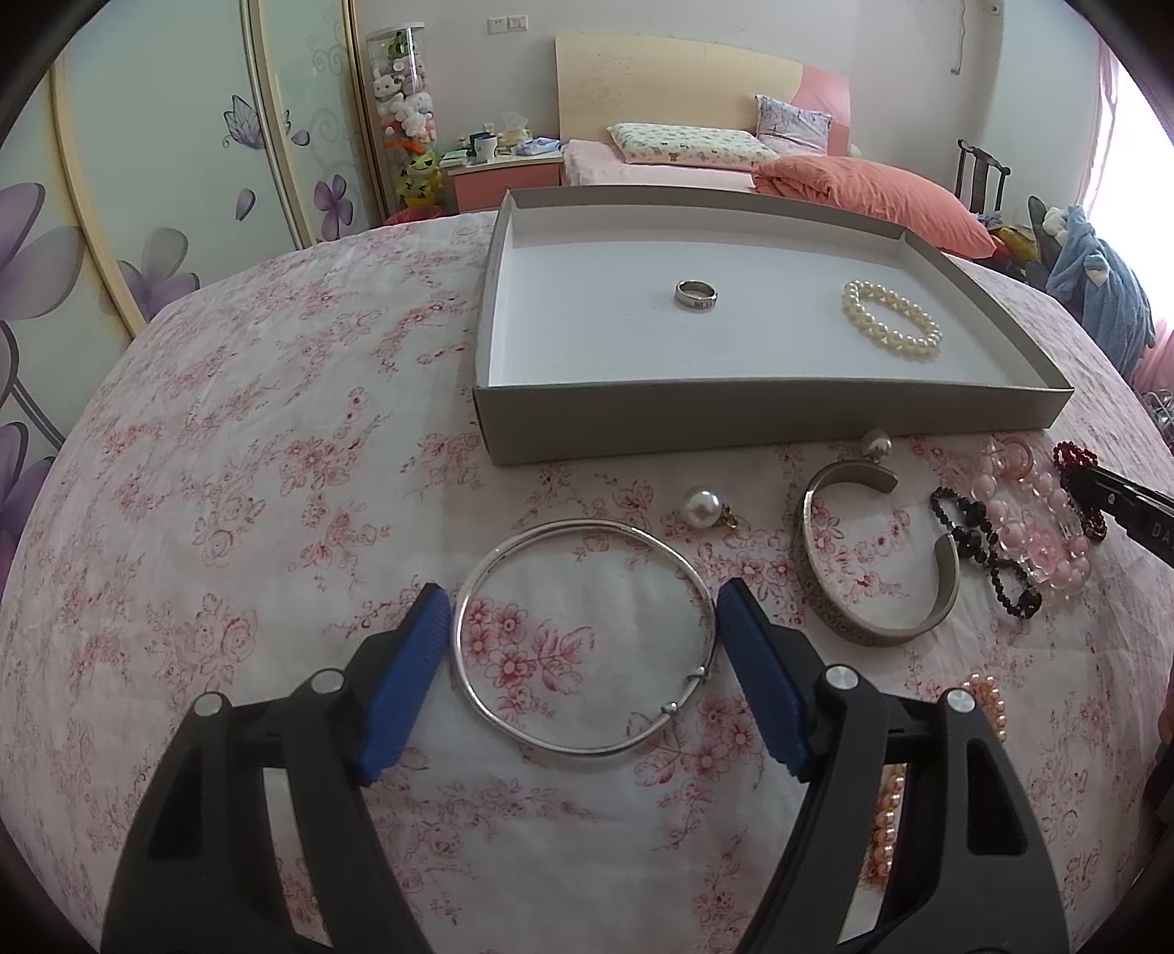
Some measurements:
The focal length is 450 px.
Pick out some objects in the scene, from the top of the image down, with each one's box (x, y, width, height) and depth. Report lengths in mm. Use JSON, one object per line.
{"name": "coral pink pillow", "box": [754, 156, 242, 103], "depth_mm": 845}
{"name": "white shallow box", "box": [474, 186, 598, 278], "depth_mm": 206}
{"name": "white pearl bracelet", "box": [844, 280, 97, 76], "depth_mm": 206}
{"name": "silver ring", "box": [675, 280, 43, 30], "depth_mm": 219}
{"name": "pearl earring", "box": [861, 429, 32, 35], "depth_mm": 148}
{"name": "silver cuff bracelet", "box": [792, 459, 168, 188], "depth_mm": 113}
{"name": "pearl earring", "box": [681, 486, 56, 43], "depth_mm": 133}

